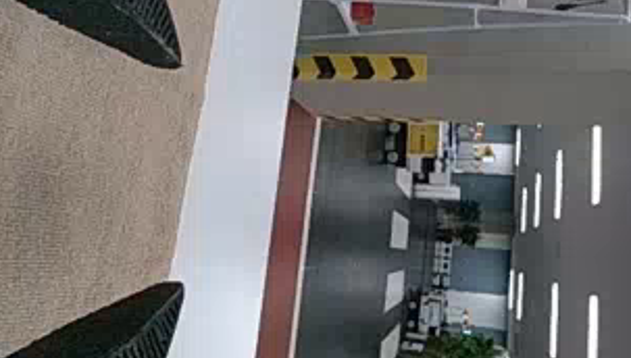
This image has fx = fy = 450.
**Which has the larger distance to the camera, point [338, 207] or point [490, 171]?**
point [490, 171]

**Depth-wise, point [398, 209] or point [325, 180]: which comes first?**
point [325, 180]

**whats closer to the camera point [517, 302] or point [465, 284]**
point [517, 302]

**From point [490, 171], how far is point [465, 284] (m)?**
3.69 metres

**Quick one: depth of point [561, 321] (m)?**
7.09 metres

